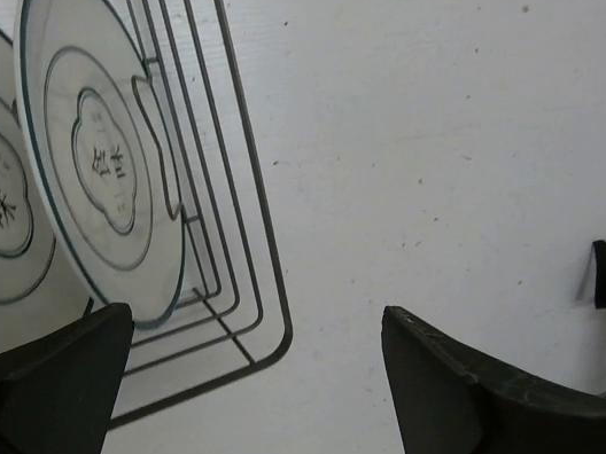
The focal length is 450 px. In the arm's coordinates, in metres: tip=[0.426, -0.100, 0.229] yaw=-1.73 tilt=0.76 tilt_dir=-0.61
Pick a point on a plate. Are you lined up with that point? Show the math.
Plate: pixel (103, 171)
Going straight down, the gripper lands at: (168, 241)
Error right in the picture ≈ -0.039 m
Error up in the picture ≈ 0.046 m
Picture right, in the arm's axes = (cos(yaw), sin(yaw)) = (cos(-1.73), sin(-1.73)) = (-0.159, -0.987)
Picture up, in the arm's axes = (-sin(yaw), cos(yaw)) = (0.987, -0.159)
Move = error right × picture right + error up × picture up = -0.039 × (-0.159, -0.987) + 0.046 × (0.987, -0.159) = (0.052, 0.031) m
New position = tip + move = (0.426, -0.100) + (0.052, 0.031) = (0.478, -0.069) m
Length of the move = √(0.052² + 0.031²) = 0.061 m
Lined up (within 0.02 m)? 0.061 ≥ 0.02, so no
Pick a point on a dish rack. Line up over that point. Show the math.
Dish rack: pixel (226, 331)
Going straight down, the gripper lands at: (168, 241)
Error right in the picture ≈ 0.054 m
Error up in the picture ≈ -0.091 m
Picture right, in the arm's axes = (cos(yaw), sin(yaw)) = (cos(-1.73), sin(-1.73)) = (-0.159, -0.987)
Picture up, in the arm's axes = (-sin(yaw), cos(yaw)) = (0.987, -0.159)
Move = error right × picture right + error up × picture up = 0.054 × (-0.159, -0.987) + (-0.091) × (0.987, -0.159) = (-0.098, -0.039) m
New position = tip + move = (0.426, -0.100) + (-0.098, -0.039) = (0.328, -0.139) m
Length of the move = √((-0.098)² + (-0.039)²) = 0.105 m
Lined up to begin with (within 0.02 m)? 0.105 ≥ 0.02, so no
